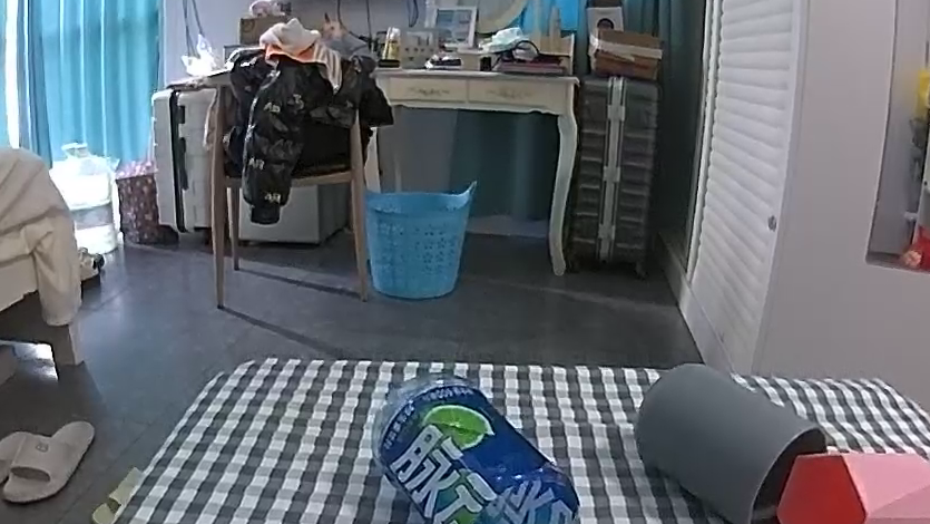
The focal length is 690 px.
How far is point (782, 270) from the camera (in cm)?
120.4
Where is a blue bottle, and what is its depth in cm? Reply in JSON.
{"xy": [502, 512], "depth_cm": 29.2}
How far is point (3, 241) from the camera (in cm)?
131.2
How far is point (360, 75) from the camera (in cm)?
180.6
